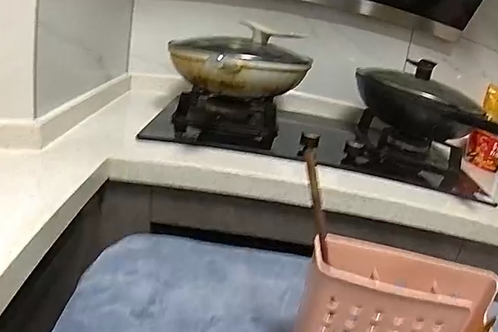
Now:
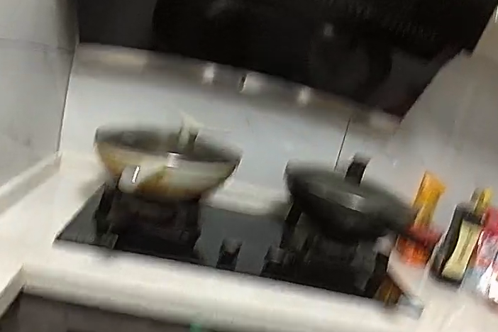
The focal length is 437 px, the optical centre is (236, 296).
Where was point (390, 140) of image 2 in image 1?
[453, 51]
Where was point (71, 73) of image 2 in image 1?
out of view
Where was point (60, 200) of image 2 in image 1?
[134, 111]
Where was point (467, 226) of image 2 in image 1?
out of view
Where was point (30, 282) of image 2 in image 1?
[116, 173]
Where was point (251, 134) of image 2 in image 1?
[318, 44]
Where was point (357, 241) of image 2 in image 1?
[429, 142]
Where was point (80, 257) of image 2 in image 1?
[163, 150]
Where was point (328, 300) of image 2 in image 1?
[407, 188]
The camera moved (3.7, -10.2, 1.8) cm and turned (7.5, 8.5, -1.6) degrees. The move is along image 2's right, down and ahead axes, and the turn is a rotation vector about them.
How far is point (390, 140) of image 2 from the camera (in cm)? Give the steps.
In image 1: (453, 51)
Lens distortion: too large to triangulate
Depth by eye ≈ 117.3 cm
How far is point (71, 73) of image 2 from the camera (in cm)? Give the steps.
In image 1: out of view, so can't triangulate
Depth by eye ≈ 102.6 cm
